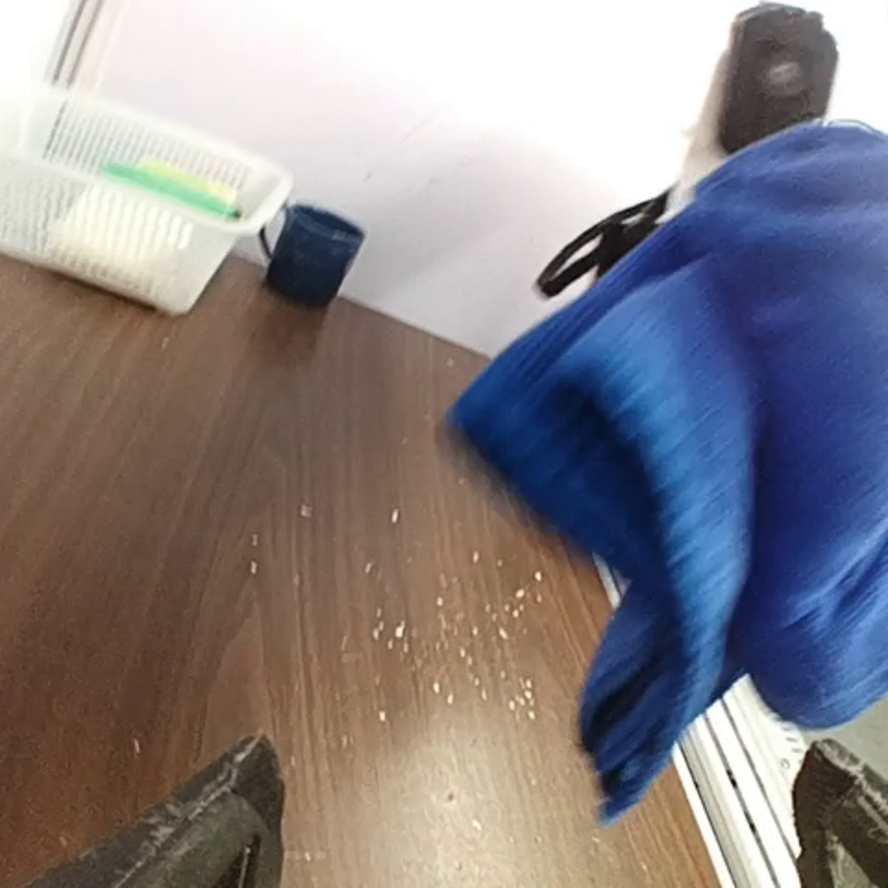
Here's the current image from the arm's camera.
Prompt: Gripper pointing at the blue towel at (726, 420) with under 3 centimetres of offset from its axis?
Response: No

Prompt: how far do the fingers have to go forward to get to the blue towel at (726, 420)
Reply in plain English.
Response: Estimated 2.9 centimetres.

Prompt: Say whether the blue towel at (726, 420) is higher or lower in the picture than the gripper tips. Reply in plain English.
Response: The blue towel at (726, 420) is higher in the picture.

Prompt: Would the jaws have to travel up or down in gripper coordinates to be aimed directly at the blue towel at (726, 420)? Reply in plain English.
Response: Shift up.

